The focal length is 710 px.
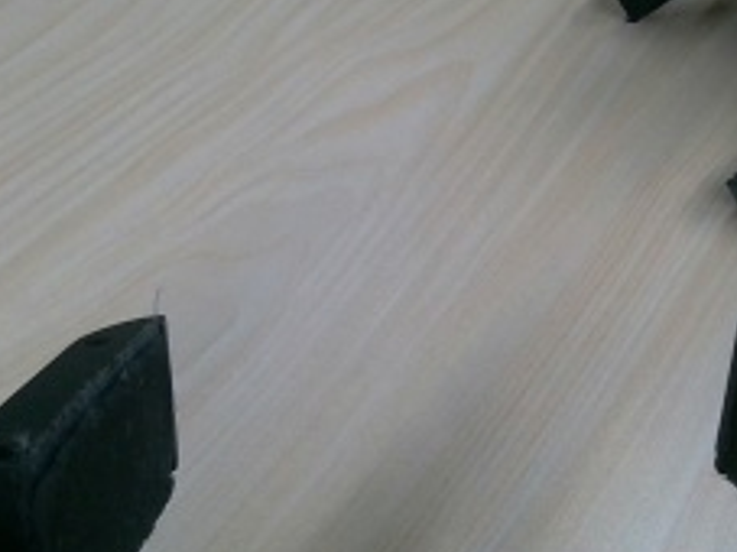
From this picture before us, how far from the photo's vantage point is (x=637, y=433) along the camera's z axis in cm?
18.7

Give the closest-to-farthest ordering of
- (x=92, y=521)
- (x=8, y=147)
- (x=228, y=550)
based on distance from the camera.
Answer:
(x=92, y=521) < (x=228, y=550) < (x=8, y=147)

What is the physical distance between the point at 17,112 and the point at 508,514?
190 mm

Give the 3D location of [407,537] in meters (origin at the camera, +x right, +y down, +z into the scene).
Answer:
(0.010, 0.064, 0.168)

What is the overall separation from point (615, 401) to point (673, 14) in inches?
6.71

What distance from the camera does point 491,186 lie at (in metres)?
0.226

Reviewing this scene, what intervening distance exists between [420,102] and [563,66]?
0.058 m

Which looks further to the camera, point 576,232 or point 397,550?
point 576,232

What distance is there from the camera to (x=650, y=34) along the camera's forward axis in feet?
0.891

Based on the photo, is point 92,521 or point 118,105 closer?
point 92,521

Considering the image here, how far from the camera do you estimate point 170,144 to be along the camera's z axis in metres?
0.225

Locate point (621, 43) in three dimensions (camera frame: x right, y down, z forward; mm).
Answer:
(96, -87, 268)

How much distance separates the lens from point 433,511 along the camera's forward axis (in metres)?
0.172

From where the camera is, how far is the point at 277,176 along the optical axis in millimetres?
221

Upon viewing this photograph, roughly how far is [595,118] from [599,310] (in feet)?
0.253

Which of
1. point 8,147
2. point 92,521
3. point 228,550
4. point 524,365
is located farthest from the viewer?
point 8,147

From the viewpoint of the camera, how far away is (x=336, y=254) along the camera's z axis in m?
0.208

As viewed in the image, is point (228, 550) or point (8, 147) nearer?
point (228, 550)

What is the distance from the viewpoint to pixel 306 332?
0.638 feet

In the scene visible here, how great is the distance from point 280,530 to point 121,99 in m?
0.147

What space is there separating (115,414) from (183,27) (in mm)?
203

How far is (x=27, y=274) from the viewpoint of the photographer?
7.75 inches

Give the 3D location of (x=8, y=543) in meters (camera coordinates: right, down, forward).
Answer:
(-0.033, 0.025, 0.064)
